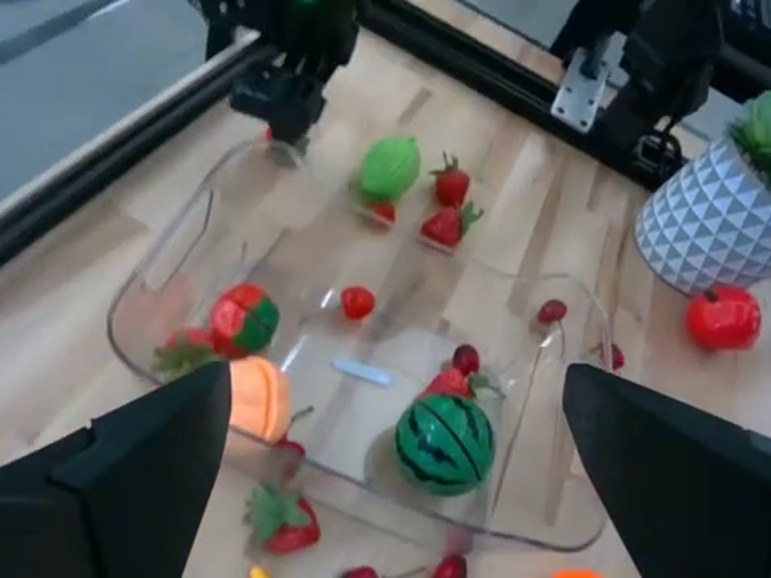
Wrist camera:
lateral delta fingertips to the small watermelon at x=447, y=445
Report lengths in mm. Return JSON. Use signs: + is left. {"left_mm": -43}
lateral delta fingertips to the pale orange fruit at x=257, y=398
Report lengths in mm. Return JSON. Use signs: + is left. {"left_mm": 64}
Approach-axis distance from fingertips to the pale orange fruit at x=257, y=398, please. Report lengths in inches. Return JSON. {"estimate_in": 6.2}
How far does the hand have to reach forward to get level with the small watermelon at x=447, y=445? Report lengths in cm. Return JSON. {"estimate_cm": 15.1}
